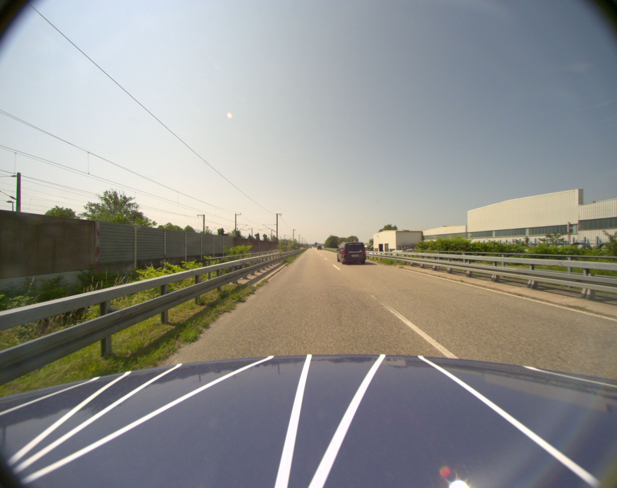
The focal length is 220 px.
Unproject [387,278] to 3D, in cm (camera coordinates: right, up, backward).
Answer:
(417, -172, -1153)

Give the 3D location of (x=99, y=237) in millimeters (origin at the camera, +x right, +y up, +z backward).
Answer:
(-9899, 413, -10184)

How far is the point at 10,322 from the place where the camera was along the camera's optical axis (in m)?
5.85

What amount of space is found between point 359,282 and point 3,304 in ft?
40.1

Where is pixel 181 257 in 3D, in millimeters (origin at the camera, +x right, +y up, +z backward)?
(-9979, -886, -16922)

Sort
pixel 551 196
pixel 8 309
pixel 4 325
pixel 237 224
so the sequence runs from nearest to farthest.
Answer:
pixel 4 325 < pixel 8 309 < pixel 551 196 < pixel 237 224

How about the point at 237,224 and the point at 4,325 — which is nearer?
the point at 4,325

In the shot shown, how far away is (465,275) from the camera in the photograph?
913 centimetres

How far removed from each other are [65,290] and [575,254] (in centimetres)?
2715

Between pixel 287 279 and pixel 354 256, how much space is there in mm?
6244

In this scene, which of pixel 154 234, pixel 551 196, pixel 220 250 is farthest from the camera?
pixel 551 196

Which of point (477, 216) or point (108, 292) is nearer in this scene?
point (108, 292)

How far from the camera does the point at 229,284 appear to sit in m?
7.20

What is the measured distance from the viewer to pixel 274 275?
487 inches

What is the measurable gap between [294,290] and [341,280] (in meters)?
3.83

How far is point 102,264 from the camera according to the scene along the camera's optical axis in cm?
1035

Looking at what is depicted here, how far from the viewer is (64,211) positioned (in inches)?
2002

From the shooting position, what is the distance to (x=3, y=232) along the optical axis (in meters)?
7.02

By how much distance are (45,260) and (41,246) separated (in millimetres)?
517

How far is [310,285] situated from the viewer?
9.40 m

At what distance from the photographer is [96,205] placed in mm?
66303

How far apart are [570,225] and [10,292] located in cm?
5597

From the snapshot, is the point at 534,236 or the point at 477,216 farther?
the point at 477,216
